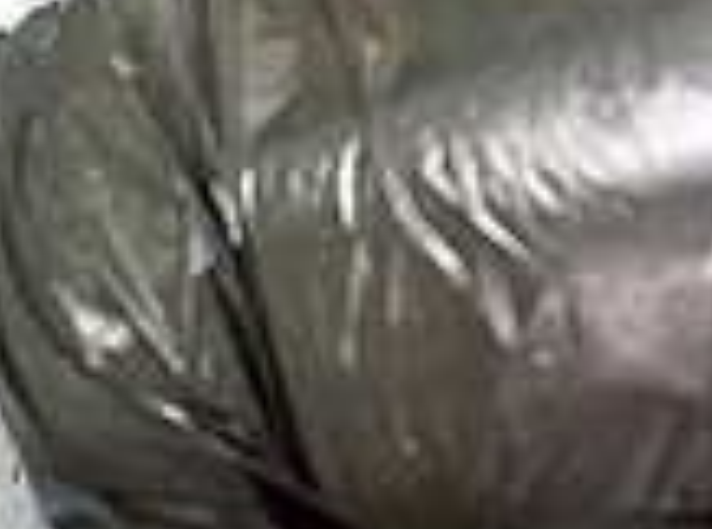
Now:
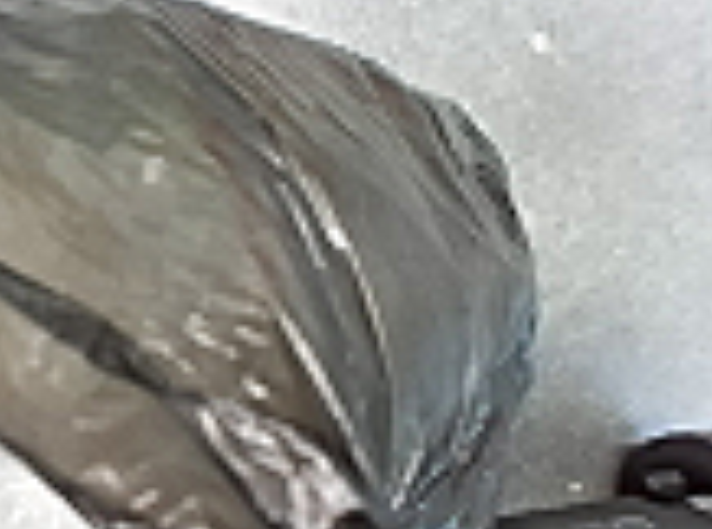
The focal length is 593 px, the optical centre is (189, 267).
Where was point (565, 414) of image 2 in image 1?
out of view
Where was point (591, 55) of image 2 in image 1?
out of view
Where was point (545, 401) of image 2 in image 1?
out of view
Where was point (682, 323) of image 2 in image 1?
out of view
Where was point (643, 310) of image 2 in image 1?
out of view
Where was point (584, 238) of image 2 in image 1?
out of view
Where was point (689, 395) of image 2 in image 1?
out of view
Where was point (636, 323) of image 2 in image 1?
out of view
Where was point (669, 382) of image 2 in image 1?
out of view
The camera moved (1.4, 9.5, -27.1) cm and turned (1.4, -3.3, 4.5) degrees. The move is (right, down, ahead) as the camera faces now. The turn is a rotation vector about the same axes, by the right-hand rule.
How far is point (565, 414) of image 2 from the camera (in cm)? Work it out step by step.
In image 1: out of view, so can't triangulate
Depth: about 57.8 cm
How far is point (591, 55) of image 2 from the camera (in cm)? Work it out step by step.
In image 1: out of view, so can't triangulate
Depth: about 59.5 cm
